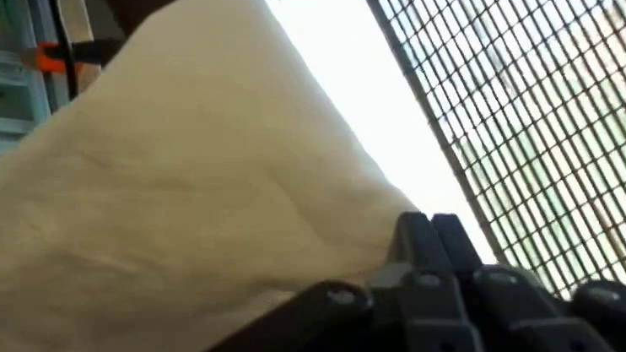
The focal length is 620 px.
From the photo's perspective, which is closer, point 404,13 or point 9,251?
point 9,251

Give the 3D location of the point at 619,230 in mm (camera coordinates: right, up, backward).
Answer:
(491, -88, -984)

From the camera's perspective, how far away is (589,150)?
1.00m

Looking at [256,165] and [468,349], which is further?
[256,165]

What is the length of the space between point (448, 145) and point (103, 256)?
1050 millimetres

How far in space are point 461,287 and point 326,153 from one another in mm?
57

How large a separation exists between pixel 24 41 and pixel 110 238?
1.736 feet

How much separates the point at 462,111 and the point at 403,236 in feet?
3.39

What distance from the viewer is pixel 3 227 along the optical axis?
17.1 cm

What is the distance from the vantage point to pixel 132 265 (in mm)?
171

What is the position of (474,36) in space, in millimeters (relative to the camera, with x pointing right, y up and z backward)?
(293, 252, -1118)

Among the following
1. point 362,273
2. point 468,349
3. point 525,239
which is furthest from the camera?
point 525,239

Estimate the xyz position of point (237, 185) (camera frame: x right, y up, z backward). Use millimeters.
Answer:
(-21, -3, -174)

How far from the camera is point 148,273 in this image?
0.560 feet

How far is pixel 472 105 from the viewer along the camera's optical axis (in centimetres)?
113.3

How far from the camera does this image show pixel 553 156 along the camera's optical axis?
41.06 inches

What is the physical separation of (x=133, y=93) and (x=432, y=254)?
3.74 inches

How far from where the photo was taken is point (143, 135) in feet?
0.57

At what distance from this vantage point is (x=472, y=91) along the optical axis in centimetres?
113.1

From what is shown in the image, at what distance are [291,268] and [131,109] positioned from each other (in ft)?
0.21

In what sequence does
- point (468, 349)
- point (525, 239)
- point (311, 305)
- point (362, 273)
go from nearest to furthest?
point (468, 349)
point (311, 305)
point (362, 273)
point (525, 239)

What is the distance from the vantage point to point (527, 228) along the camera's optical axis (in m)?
1.08
